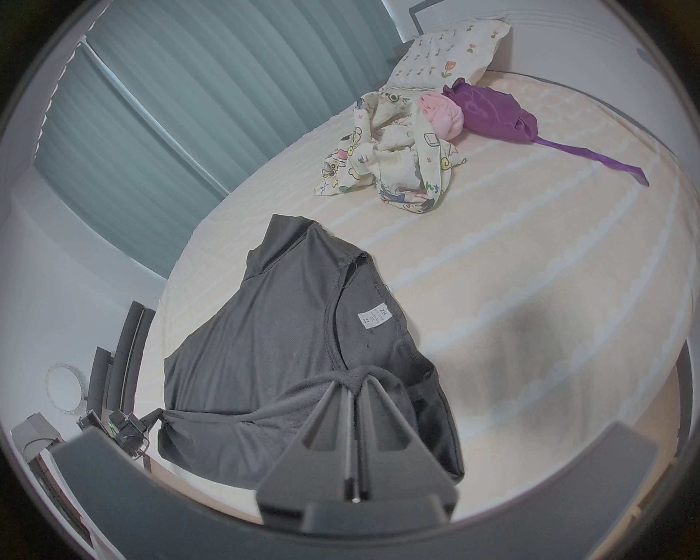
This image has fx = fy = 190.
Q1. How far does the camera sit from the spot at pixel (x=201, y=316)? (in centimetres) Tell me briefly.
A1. 39.2 cm.

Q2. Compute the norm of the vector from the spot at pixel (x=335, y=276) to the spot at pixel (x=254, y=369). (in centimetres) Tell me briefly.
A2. About 17.1 cm apart.

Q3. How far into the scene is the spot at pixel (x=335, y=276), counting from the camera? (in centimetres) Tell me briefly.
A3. Approximately 24.3 cm.

